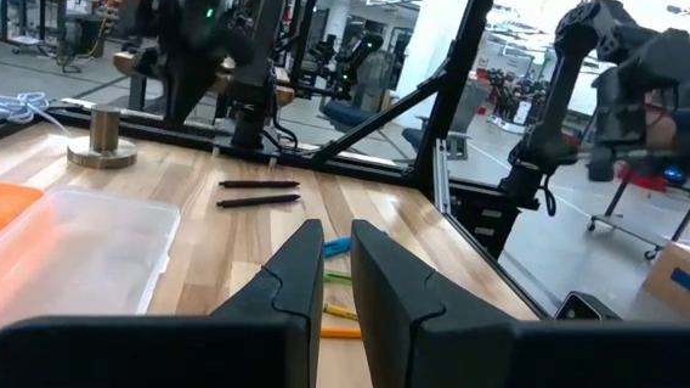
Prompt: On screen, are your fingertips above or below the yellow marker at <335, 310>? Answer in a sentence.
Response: The fingertips appear above the yellow marker at <335, 310> in the image.

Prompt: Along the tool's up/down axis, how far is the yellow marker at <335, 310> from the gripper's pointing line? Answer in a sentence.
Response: In end-effector coordinates, the vertical delta from the gripper's pointing axis to the yellow marker at <335, 310> is 20.4 cm down.

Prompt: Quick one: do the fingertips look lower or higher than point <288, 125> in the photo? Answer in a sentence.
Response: In the photo, the fingertips appear lower than point <288, 125>.

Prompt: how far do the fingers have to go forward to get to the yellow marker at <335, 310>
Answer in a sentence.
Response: Only counting the approach direction, the yellow marker at <335, 310> is forward of the fingertip plane by 22.1 cm.

